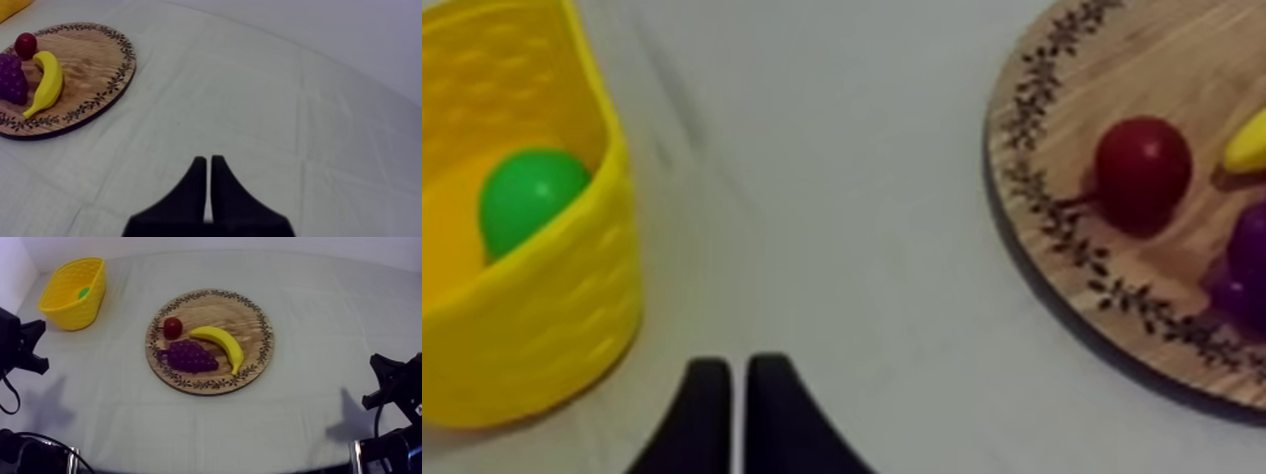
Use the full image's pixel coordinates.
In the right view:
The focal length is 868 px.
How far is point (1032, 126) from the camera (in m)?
0.441
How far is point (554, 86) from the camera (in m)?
0.512
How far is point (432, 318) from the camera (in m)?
0.332
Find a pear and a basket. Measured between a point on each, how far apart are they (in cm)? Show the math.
Pear: at (527, 200), depth ≈ 43.5 cm
Basket: at (423, 340), depth ≈ 34.0 cm
Offset in the image plane ≈ 6.6 cm
Depth offset = 43.5 − 34.0 = 9.5 cm
Total distance = √(offset in the image plane² + depth offset²) = √(6.6² + 9.5²) = 11.6 cm
